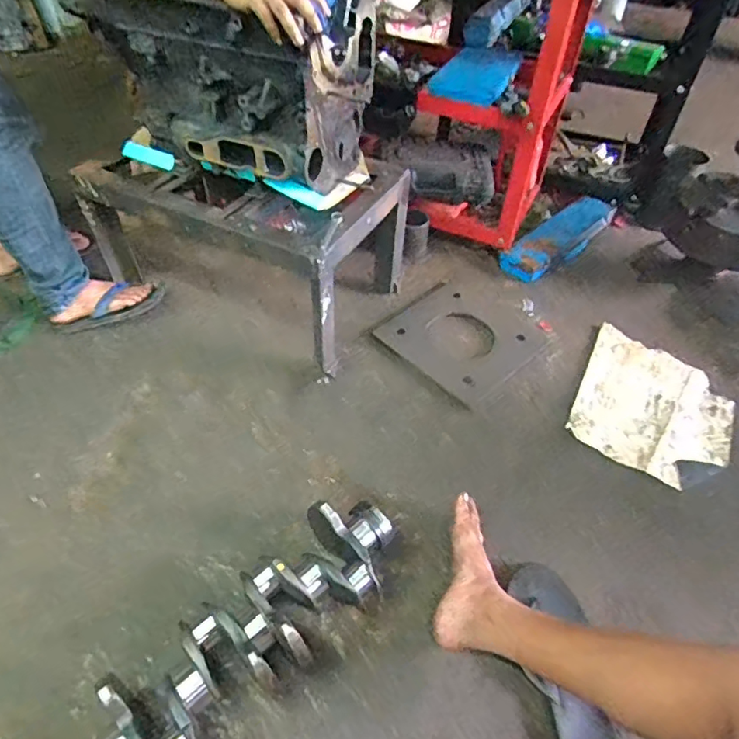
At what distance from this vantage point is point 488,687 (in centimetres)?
79.6

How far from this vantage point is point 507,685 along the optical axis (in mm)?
792

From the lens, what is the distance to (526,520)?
1.00 m

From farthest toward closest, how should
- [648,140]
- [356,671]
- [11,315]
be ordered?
[648,140], [11,315], [356,671]

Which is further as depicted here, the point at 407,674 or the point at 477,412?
the point at 477,412

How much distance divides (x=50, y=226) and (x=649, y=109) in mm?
1740

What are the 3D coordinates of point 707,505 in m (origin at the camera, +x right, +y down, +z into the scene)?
(0.654, 0.264, 1.044)

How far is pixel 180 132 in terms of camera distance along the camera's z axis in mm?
1078

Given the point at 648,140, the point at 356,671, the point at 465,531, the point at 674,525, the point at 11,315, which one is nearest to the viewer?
the point at 356,671

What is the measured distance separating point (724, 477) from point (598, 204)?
97.5cm

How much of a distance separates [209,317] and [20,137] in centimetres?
52.3

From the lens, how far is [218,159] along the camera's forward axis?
41.63 inches

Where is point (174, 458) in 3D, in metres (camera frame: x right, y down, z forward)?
(-0.380, 0.173, 1.050)

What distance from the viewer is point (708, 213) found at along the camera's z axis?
1.36 meters

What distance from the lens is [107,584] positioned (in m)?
0.89

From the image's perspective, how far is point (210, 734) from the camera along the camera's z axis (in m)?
0.74

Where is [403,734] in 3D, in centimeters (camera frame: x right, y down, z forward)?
(4.7, 51.3, 75.7)

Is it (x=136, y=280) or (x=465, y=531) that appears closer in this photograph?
(x=465, y=531)

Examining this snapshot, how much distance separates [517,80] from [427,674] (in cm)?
141.4

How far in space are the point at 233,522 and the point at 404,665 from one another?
0.38m

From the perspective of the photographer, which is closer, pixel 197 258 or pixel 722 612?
pixel 722 612

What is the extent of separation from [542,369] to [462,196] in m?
0.56

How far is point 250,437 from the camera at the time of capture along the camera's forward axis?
3.596 feet
